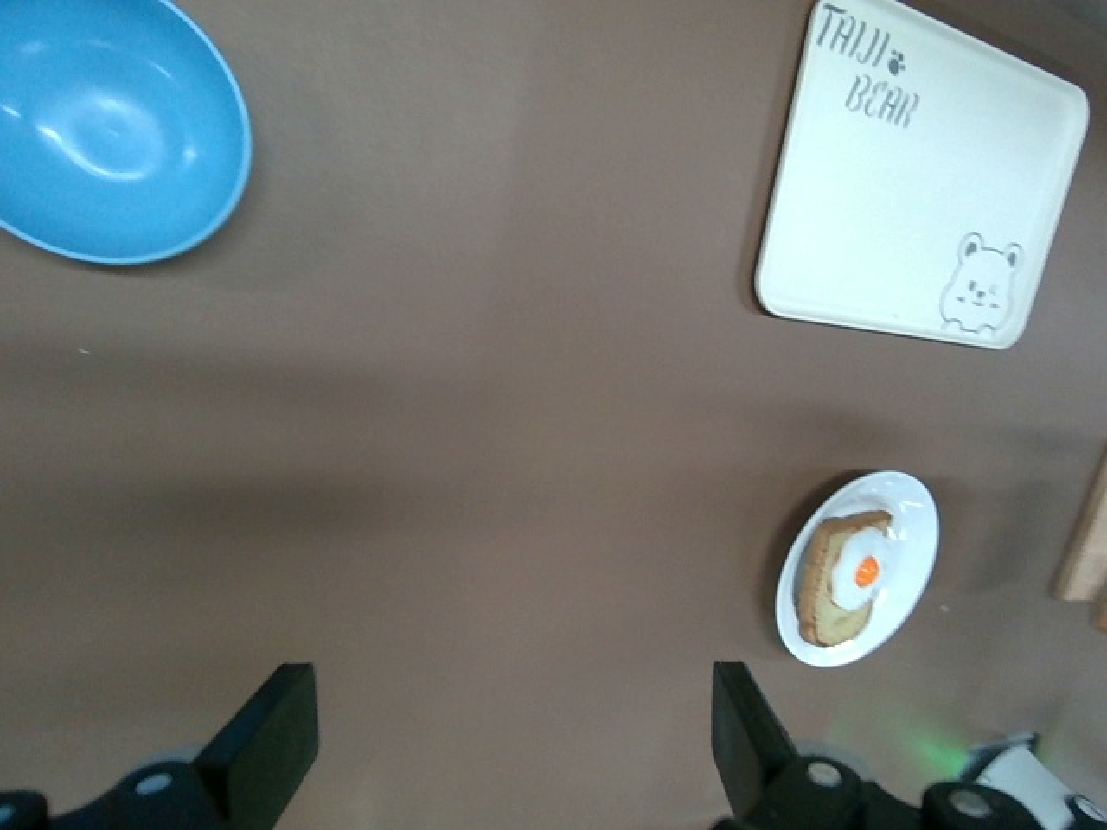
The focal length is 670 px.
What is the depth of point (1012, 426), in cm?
79.0
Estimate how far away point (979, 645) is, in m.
0.900
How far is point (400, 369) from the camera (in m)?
0.467
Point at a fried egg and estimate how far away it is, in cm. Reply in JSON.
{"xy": [862, 562], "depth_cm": 67.3}
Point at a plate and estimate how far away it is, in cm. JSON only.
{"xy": [889, 491], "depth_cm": 68.3}
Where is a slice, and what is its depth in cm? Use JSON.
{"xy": [827, 623], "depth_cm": 67.9}
